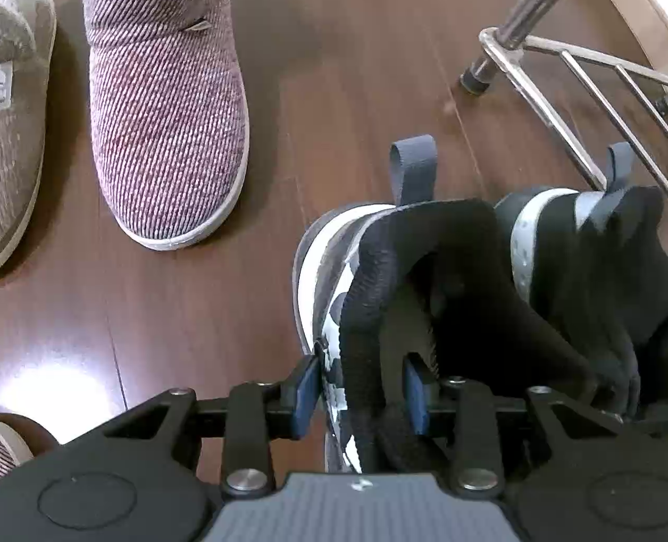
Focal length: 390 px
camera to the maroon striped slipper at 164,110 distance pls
It's about 19.6 centimetres away.
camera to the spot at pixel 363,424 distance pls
It's about 11.6 centimetres away.
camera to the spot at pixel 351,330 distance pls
It's about 11.6 centimetres away.
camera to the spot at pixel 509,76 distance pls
It's about 26.0 centimetres away.
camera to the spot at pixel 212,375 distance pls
It's about 24.0 centimetres away.
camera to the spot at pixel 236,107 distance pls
It's about 22.5 centimetres away.
